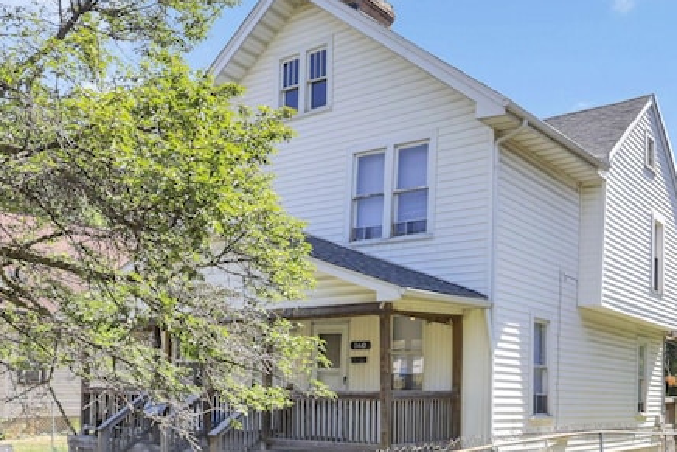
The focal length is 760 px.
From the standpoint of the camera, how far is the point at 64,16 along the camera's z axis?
28.6 ft

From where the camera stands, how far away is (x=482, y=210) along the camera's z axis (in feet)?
40.2

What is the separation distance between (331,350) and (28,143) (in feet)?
27.7

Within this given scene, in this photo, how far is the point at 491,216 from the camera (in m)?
12.2

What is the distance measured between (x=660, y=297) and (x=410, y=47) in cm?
943

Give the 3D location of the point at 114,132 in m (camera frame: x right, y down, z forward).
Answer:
(-1.70, -0.71, 5.81)

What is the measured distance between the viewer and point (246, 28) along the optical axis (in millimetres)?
15100

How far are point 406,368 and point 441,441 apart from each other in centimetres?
150

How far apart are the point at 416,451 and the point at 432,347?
78.7 inches

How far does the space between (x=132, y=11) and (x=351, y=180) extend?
587 cm

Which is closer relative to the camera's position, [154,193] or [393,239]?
[154,193]

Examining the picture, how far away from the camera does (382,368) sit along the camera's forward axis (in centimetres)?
1083

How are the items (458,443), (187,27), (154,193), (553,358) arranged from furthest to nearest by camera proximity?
(553,358) > (458,443) > (187,27) > (154,193)

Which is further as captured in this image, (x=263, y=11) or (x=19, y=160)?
(x=263, y=11)

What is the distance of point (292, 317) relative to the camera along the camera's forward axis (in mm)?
12797

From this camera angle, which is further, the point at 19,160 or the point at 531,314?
the point at 531,314

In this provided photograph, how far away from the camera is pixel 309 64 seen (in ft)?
49.1

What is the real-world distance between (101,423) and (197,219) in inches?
329

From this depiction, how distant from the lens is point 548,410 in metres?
13.7

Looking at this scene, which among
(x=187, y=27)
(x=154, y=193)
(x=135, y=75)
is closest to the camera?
(x=154, y=193)

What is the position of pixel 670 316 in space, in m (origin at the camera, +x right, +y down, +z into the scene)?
(8.18, 2.22, 18.68)

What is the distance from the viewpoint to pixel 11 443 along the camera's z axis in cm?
1849

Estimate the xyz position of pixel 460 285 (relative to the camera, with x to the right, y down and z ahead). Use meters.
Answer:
(1.97, 0.96, 12.28)
